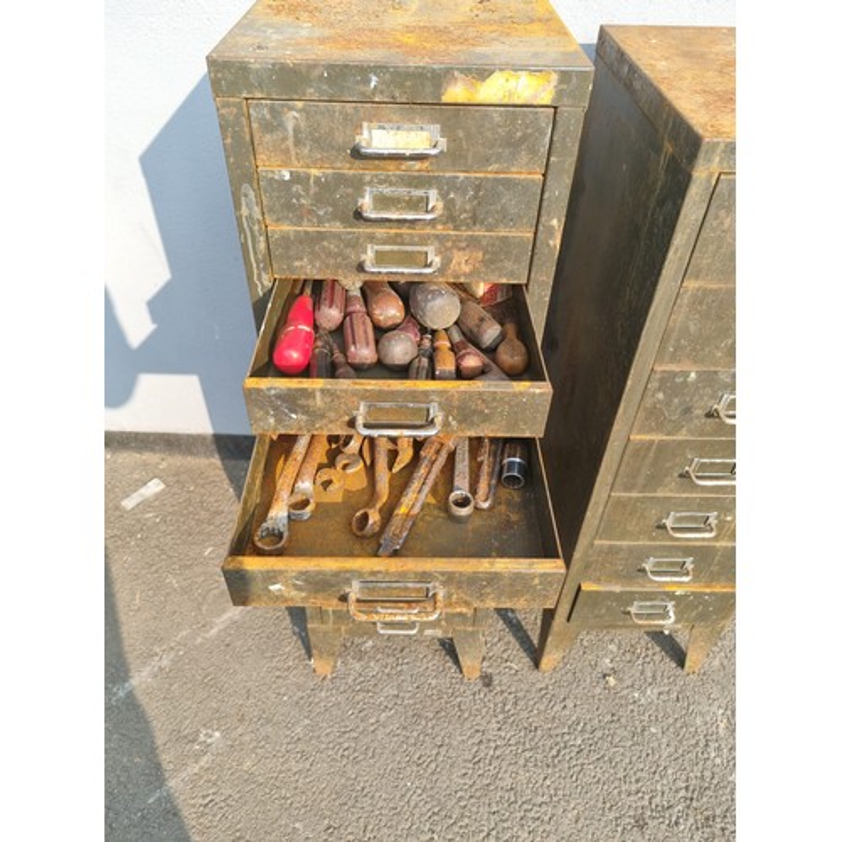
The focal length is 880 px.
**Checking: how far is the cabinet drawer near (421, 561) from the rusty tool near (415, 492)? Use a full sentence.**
Going straight from the cabinet drawer near (421, 561) to the rusty tool near (415, 492) covers 0.104 m.

